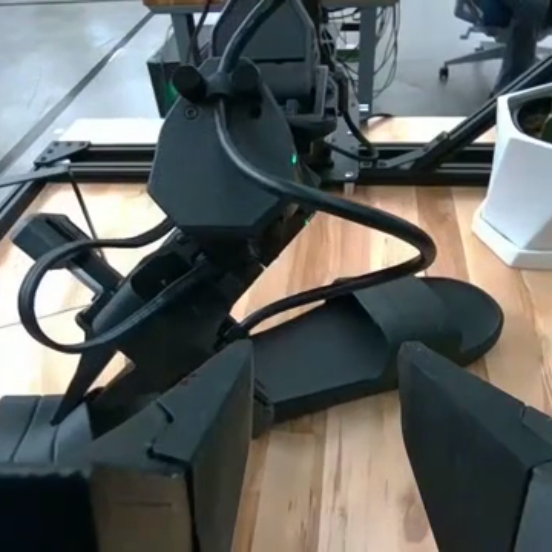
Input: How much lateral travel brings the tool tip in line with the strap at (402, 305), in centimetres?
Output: Right 8.0 centimetres
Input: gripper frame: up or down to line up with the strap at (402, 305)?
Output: Down
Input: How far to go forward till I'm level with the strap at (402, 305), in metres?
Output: 0.271 metres
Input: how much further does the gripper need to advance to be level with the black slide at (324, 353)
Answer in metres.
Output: 0.271 metres
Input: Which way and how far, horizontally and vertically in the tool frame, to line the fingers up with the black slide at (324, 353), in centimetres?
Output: Right 1.9 centimetres and down 14.2 centimetres
